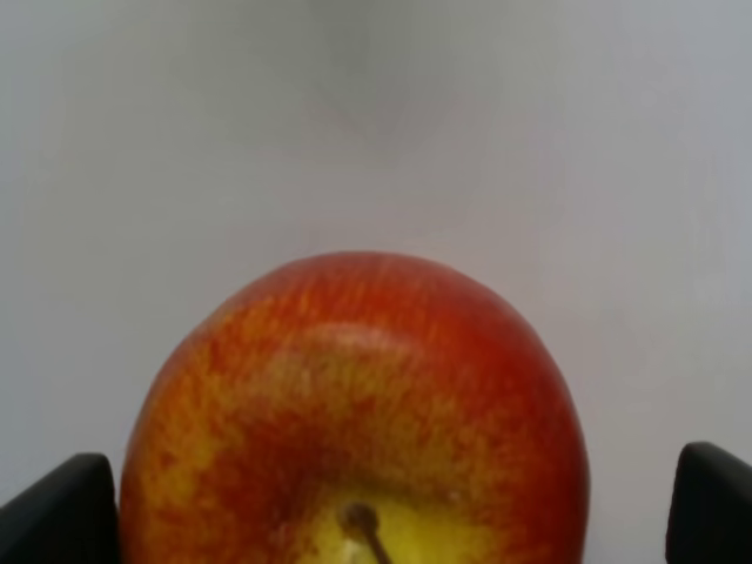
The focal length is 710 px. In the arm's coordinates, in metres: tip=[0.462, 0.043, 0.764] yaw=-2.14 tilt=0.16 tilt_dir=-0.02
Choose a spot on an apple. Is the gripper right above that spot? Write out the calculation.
Apple: pixel (367, 410)
Spot straight below the gripper: (400, 468)
Offset right in the picture ≈ -0.004 m
Offset up in the picture ≈ 0.018 m
Picture right, in the arm's axes = (cos(yaw), sin(yaw)) = (cos(-2.14), sin(-2.14)) = (-0.539, -0.842)
Picture up, in the arm's axes = (-sin(yaw), cos(yaw)) = (0.842, -0.539)
Move = offset right × picture right + offset up × picture up = -0.004 × (-0.539, -0.842) + 0.018 × (0.842, -0.539) = (0.017, -0.006) m
New position = tip + move = (0.462, 0.043) + (0.017, -0.006) = (0.479, 0.037) m
Distance to move = √(0.017² + (-0.006)²) = 0.018 m
Lined up (within 0.02 m)? 0.018 < 0.02, so yes
